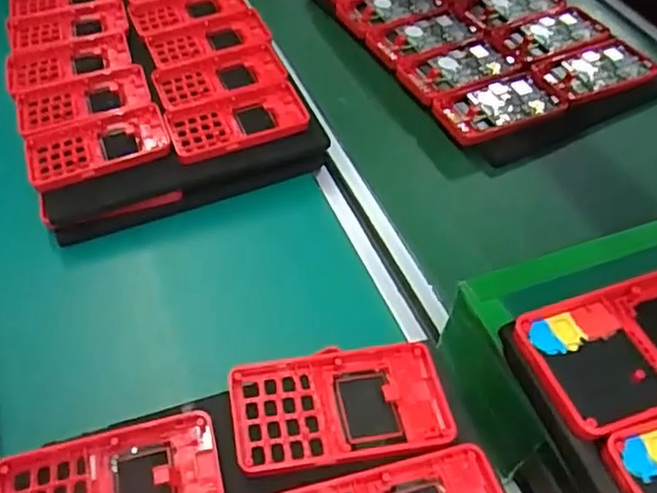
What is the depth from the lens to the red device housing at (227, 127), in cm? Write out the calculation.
Opposite edges: (170, 140), (304, 105)
Real span across the view ~ 12.6 cm
Span in pixels = sqrt((304 - 170)**2 + (140 - 105)**2) = 138 px
Focal length ~ 610 px
Distance = focal length * real span / span in pixels = 610 * 12.6 / 138 = 55.7 cm
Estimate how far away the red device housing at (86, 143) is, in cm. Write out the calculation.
Opposite edges: (25, 167), (166, 126)
Real span across the view ~ 13.1 cm
Span in pixels = sqrt((166 - 25)**2 + (167 - 126)**2) = 147 px
Distance = focal length * real span / span in pixels = 610 * 13.1 / 147 = 54.4 cm
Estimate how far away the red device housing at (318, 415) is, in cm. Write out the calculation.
Opposite edges: (231, 424), (445, 392)
Real span across the view ~ 12.7 cm
Span in pixels = sqrt((445 - 231)**2 + (424 - 392)**2) = 216 px
Distance = focal length * real span / span in pixels = 610 * 12.7 / 216 = 35.9 cm
